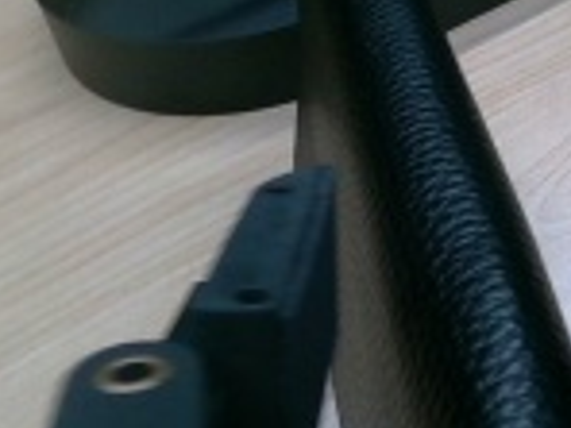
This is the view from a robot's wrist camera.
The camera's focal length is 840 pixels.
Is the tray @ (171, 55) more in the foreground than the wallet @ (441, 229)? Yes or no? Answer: no
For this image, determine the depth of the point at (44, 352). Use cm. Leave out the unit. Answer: 22.7
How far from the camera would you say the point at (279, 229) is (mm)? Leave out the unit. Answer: 90
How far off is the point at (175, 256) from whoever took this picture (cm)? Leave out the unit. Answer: 24.7
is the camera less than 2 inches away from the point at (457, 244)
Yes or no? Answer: no
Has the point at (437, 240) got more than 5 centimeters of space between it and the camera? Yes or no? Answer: yes
